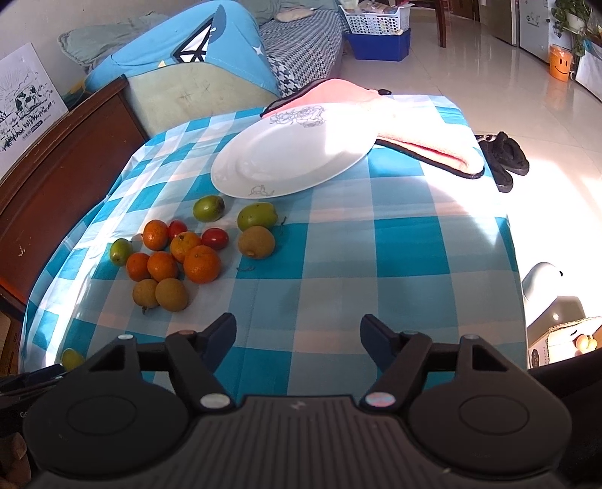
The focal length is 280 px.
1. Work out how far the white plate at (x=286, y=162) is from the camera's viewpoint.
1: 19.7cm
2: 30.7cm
2
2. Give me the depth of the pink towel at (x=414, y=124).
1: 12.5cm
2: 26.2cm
2
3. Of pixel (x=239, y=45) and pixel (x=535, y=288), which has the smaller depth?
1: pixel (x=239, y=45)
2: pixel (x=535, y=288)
2
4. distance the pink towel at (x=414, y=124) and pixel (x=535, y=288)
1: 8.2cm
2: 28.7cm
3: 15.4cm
2
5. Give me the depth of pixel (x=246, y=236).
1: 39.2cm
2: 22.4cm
2
